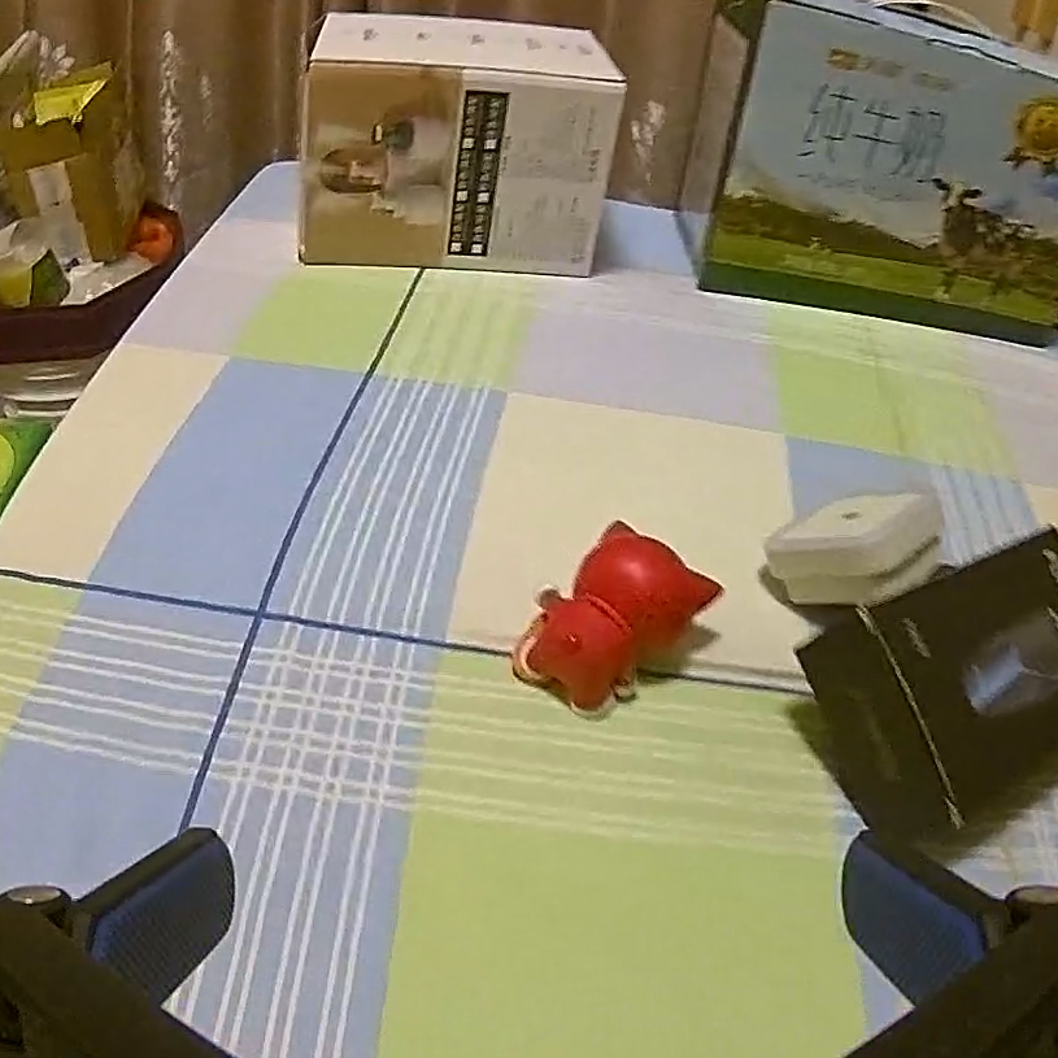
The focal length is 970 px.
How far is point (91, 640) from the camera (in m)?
0.34
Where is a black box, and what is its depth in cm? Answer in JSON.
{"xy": [950, 686], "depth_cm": 30.0}
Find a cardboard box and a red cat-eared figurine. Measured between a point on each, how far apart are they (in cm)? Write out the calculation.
Cardboard box: at (452, 140), depth ≈ 50.3 cm
Red cat-eared figurine: at (632, 604), depth ≈ 34.1 cm
Difference across the image ≈ 27.5 cm
Depth difference = 50.3 - 34.1 = 16.2 cm
Total distance = sqrt(difference across the image^2 + depth difference^2) = sqrt(27.5^2 + 16.2^2) = 31.9 cm
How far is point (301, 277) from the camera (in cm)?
53.8
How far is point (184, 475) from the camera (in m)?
0.41
